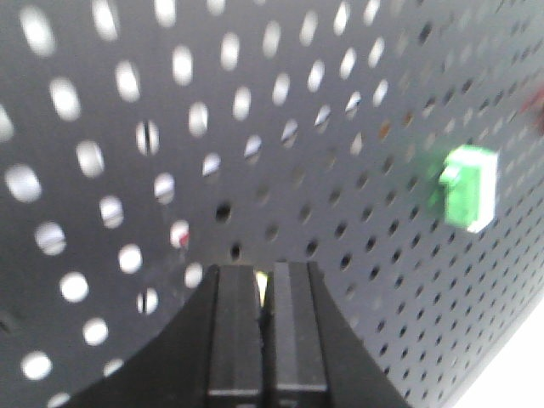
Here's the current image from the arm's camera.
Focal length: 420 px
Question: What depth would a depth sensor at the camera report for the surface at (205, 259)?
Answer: Looks like 139 mm.

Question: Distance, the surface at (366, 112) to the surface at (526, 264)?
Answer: Just about 226 mm.

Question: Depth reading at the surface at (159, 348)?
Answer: Somewhere near 77 mm.

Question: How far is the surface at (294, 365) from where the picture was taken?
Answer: I'd estimate 77 mm.

